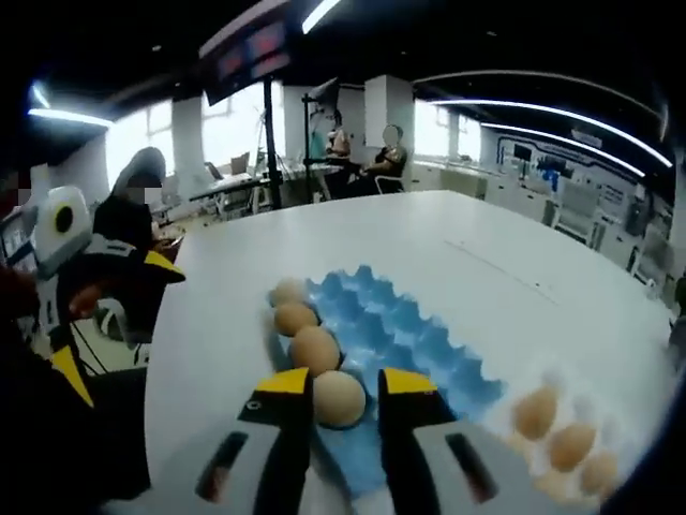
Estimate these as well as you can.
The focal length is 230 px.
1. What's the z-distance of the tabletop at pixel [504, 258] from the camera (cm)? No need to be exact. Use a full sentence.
The tabletop at pixel [504, 258] appears at a camera distance of 40 centimetres.
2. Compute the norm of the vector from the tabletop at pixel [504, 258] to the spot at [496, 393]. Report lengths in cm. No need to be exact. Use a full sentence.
Measured point to point, the tabletop at pixel [504, 258] and the spot at [496, 393] are 36 centimetres apart.
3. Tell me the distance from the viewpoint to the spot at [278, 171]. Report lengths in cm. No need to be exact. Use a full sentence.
The spot at [278, 171] has a depth from the camera of 84 centimetres.
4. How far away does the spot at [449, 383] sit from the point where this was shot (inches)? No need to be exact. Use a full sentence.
The distance between the lens and the spot at [449, 383] is 6 inches.
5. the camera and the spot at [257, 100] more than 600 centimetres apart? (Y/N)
N
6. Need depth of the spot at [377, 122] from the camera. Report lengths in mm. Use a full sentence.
Relative to the camera, the spot at [377, 122] sits at a depth of 3773 millimetres.
